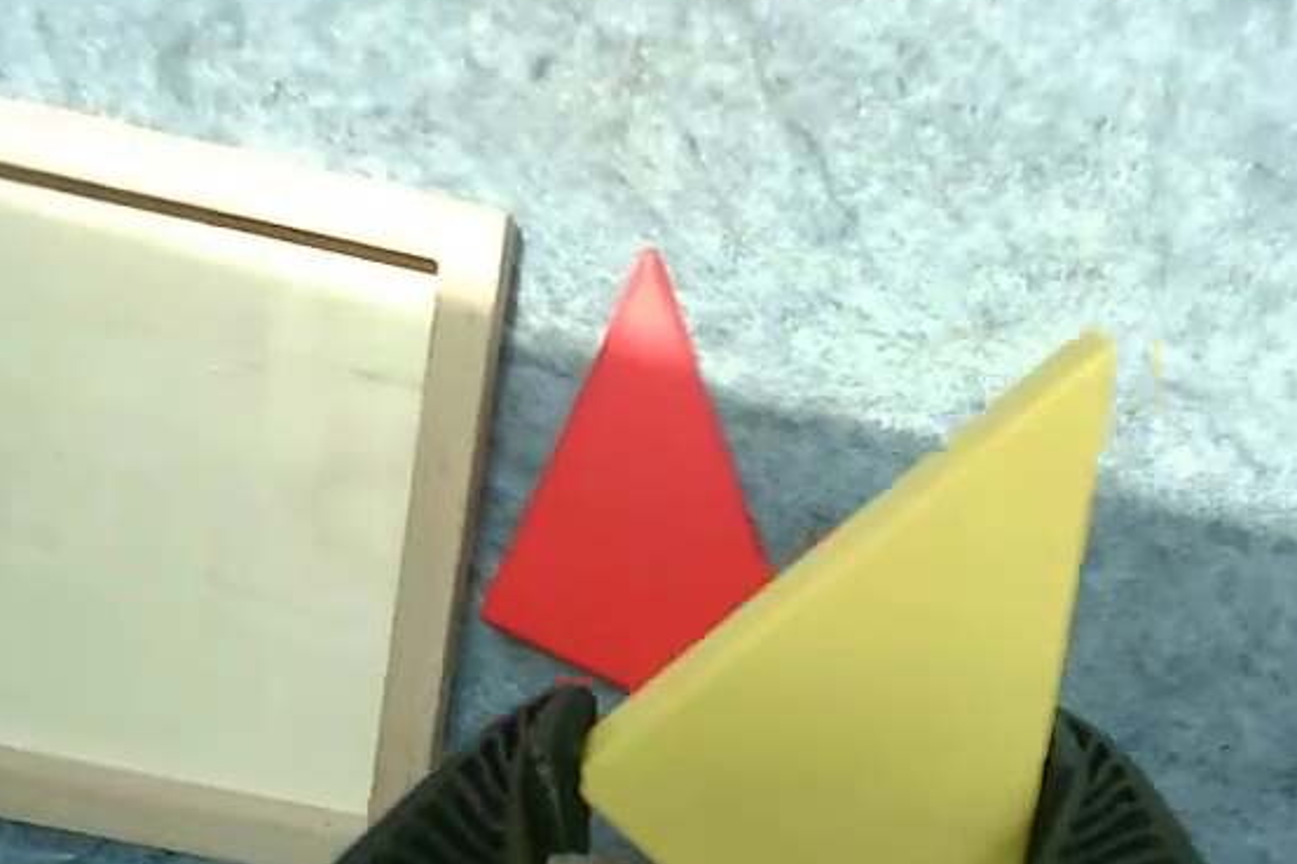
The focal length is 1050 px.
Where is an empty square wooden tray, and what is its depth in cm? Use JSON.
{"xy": [427, 574], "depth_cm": 17.5}
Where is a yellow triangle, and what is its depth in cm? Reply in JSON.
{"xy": [893, 741], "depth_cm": 11.5}
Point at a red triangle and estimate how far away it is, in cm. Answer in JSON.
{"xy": [637, 504], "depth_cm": 17.2}
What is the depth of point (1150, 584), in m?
0.184
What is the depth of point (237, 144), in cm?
16.8
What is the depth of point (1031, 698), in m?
0.113
